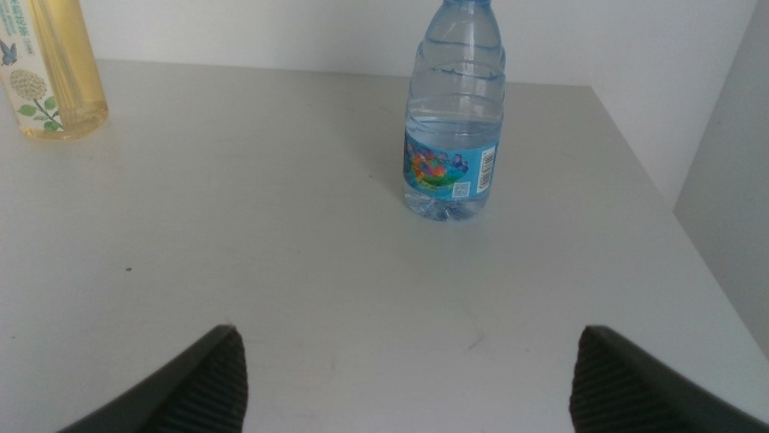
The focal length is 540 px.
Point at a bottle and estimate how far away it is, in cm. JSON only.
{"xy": [458, 77], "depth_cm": 33.4}
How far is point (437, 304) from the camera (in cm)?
32.4
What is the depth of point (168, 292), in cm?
32.4
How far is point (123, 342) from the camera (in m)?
0.29
